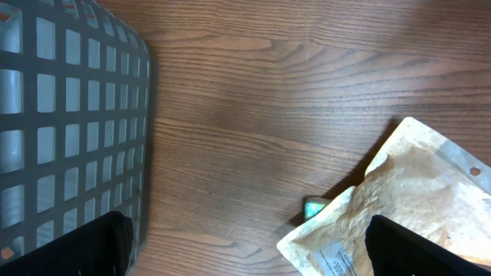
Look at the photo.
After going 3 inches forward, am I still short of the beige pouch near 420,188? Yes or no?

yes

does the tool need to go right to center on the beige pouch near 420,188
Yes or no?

yes

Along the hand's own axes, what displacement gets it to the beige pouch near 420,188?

right 6.6 inches, down 3.0 inches, forward 4.7 inches

